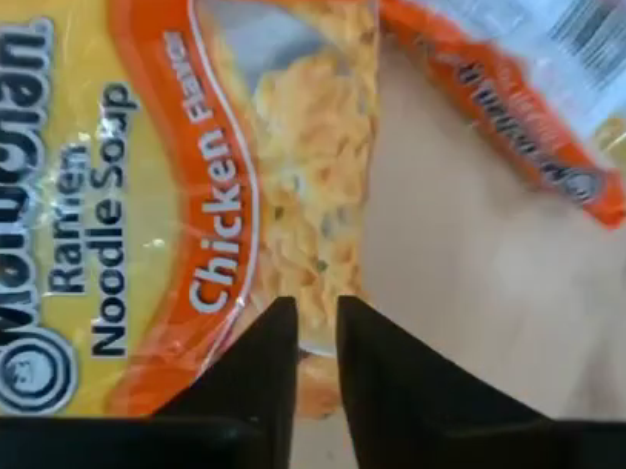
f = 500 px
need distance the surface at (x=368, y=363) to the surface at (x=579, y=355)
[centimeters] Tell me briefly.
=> 20.1 cm or so.
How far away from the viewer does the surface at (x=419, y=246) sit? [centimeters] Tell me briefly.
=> 19.8 cm.
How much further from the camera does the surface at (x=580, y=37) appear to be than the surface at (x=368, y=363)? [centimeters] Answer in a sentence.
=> The surface at (x=580, y=37) sits 10.5 cm further back.
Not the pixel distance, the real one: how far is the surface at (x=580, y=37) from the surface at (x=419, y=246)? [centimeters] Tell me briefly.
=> 9.4 cm or so.
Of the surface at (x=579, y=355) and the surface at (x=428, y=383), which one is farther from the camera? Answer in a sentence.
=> I think the surface at (x=579, y=355).
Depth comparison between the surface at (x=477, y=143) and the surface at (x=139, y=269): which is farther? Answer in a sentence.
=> I'd go with the surface at (x=477, y=143).
